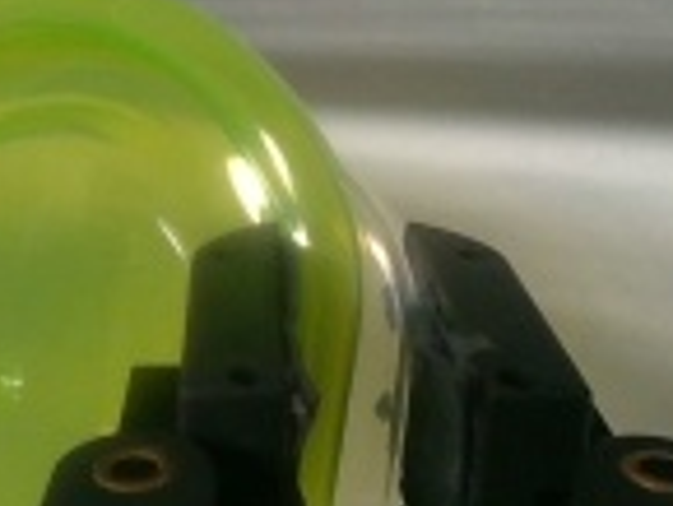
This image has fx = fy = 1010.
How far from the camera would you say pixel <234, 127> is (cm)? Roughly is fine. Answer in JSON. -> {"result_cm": 13}
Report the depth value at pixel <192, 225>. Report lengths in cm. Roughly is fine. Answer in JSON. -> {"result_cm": 13}
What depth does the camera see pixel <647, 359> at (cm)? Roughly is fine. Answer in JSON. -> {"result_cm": 16}
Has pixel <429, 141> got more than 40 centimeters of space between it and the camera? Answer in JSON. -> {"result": false}
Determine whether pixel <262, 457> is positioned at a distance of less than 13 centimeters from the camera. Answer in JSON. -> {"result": true}
